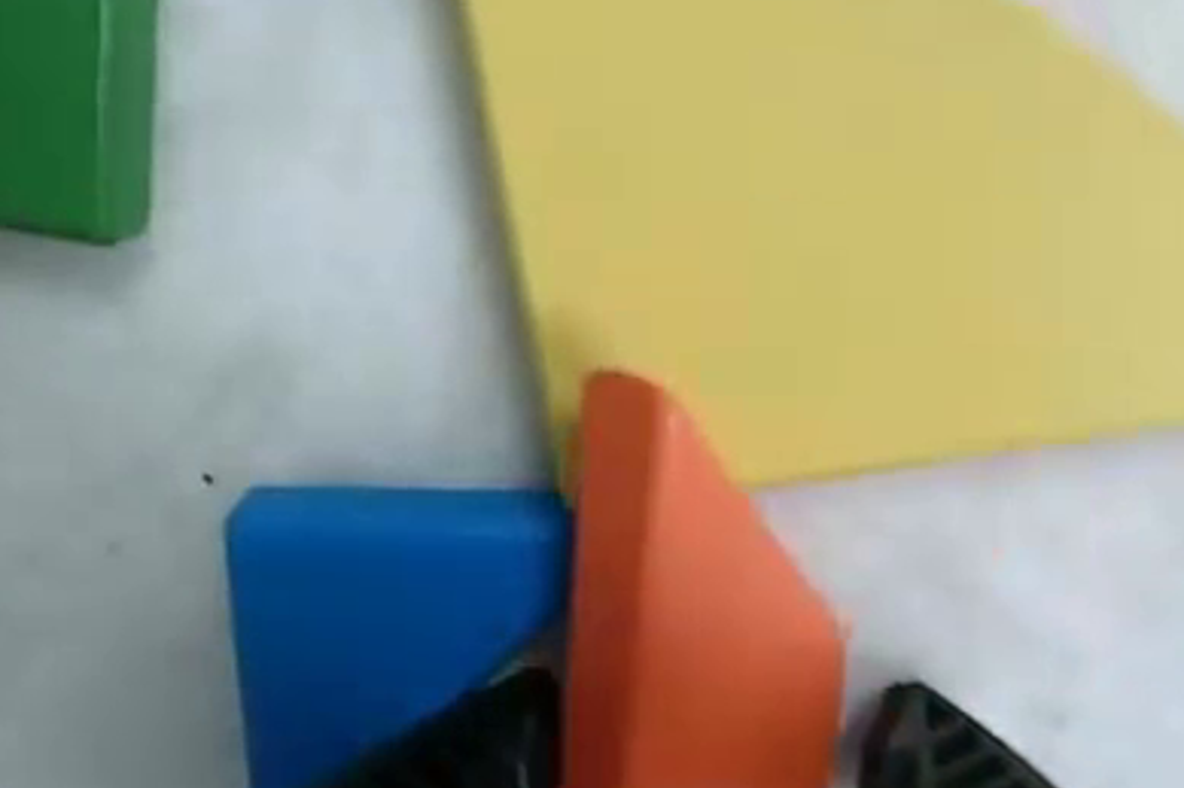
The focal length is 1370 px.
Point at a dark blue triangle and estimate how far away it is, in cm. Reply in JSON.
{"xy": [381, 600], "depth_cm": 11.1}
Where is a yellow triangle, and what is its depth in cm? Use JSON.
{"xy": [823, 190], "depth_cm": 10.2}
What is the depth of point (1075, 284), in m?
0.102
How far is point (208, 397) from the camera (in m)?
0.111
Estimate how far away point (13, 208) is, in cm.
10.4
